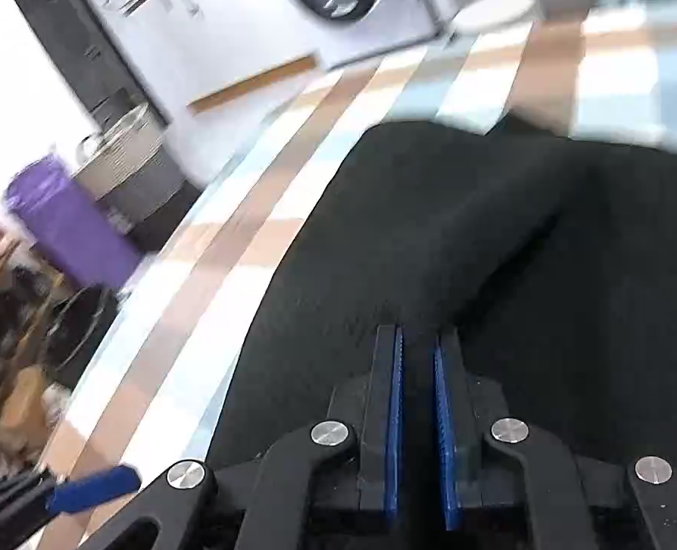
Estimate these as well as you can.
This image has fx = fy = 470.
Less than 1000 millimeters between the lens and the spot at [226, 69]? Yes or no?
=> No
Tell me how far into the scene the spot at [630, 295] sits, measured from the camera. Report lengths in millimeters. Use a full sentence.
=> Seen from the camera, the spot at [630, 295] lies at a depth of 182 millimeters.
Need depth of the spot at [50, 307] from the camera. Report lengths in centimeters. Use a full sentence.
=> Seen from the camera, the spot at [50, 307] lies at a depth of 149.8 centimeters.
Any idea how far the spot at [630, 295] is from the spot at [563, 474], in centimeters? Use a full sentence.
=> Measured in 3D, the distance from the spot at [630, 295] to the spot at [563, 474] is 15.4 centimeters.
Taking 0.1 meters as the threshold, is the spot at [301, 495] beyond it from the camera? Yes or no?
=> No
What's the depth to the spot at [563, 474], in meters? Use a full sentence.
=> The camera is separated from the spot at [563, 474] by 0.064 meters.
